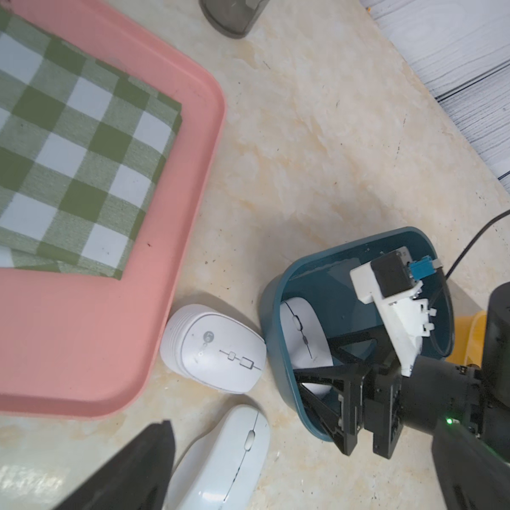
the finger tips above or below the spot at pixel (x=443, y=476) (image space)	Above
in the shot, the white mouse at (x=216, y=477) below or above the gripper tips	Below
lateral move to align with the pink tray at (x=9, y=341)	Left: 8 in
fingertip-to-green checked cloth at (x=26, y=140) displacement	Left: 7 in; up: 3 in; forward: 6 in
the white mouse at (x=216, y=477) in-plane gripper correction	Left: 3 in; down: 6 in
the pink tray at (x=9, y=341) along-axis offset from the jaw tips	4 in
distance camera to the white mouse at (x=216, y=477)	9 in
